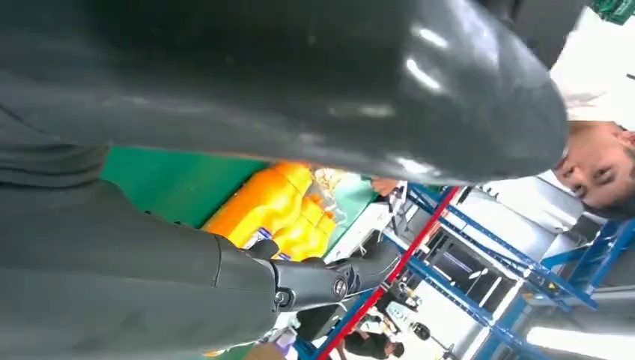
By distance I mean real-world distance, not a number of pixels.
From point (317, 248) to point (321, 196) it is 9.9 centimeters.
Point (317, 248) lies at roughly 55.5 centimeters from the camera.
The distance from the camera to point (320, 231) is 55.0 centimeters.
